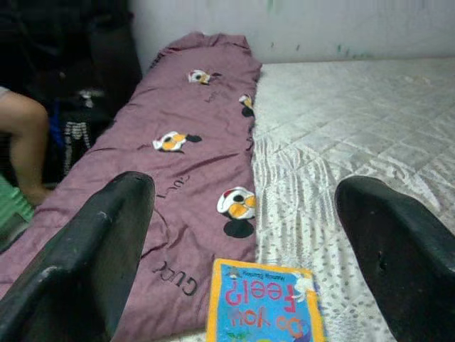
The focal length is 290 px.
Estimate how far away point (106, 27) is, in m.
1.057
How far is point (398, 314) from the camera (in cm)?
6.9
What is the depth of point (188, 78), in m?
1.145
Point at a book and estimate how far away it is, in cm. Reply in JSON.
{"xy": [261, 303], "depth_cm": 41.7}
